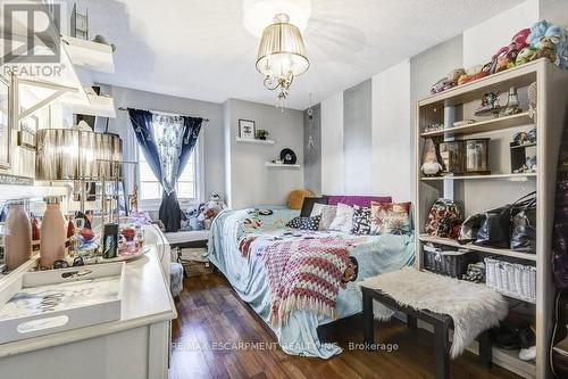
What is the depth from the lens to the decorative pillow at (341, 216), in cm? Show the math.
Edge pixels: (346, 204), (339, 231)
Real size across the line of sight ≈ 31.3 cm
Apparent size = √((346 - 339)² + (231 - 204)²) = 28 px
Focal length ≈ 260 px
Distance = focal length × real size / apparent size = 260 × 31.3 / 28 = 290.6 cm
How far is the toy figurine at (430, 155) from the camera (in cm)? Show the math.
Edge pixels: (425, 138), (435, 176)
Real size across the line of sight ≈ 31.1 cm
Apparent size = √((435 - 425)² + (176 - 138)²) = 39 px
Distance = focal length × real size / apparent size = 260 × 31.1 / 39 = 207.3 cm
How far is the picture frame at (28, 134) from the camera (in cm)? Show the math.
Edge pixels: (31, 116), (27, 148)
Real size across the line of sight ≈ 13.3 cm
Apparent size = √((31 - 27)² + (148 - 116)²) = 32 px
Distance = focal length × real size / apparent size = 260 × 13.3 / 32 = 108.1 cm
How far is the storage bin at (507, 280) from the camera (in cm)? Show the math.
Edge pixels: (485, 274), (536, 285)
Real size across the line of sight ≈ 31.2 cm
Apparent size = √((536 - 485)² + (285 - 274)²) = 52 px
Distance = focal length × real size / apparent size = 260 × 31.2 / 52 = 156.0 cm
